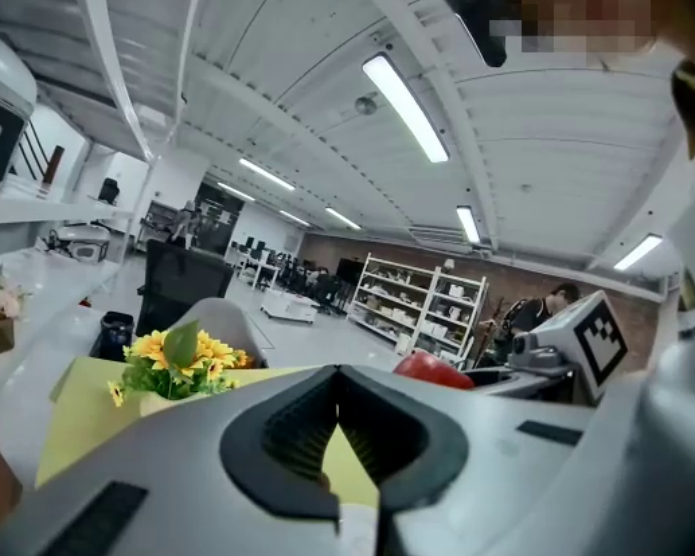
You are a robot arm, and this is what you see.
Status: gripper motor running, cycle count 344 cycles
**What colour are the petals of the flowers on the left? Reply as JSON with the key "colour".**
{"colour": "yellow"}

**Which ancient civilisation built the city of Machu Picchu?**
The Inca

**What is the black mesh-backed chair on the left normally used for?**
Sitting on

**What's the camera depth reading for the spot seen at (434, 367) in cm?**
15

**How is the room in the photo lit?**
It is brightly lit by long white light fixtures on the ceiling.

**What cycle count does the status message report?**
344 cycles

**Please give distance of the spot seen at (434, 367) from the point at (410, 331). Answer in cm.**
449

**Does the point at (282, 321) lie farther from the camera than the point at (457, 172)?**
Yes.

